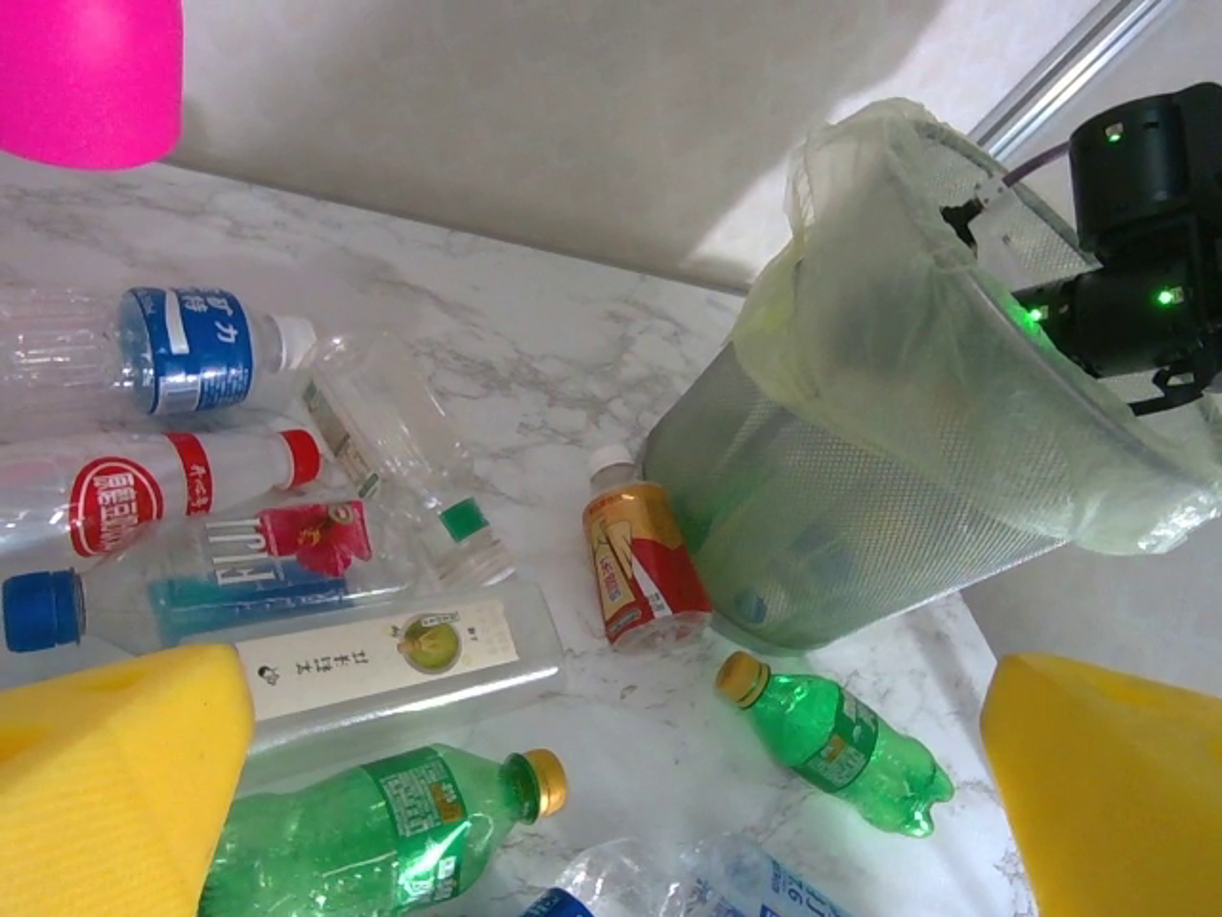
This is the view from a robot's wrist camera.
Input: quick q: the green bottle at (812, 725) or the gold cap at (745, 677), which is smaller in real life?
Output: gold cap
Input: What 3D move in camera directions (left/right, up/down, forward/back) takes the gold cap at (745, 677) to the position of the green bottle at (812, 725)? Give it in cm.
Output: 3.9 to the right, 2.6 down, 1.1 back
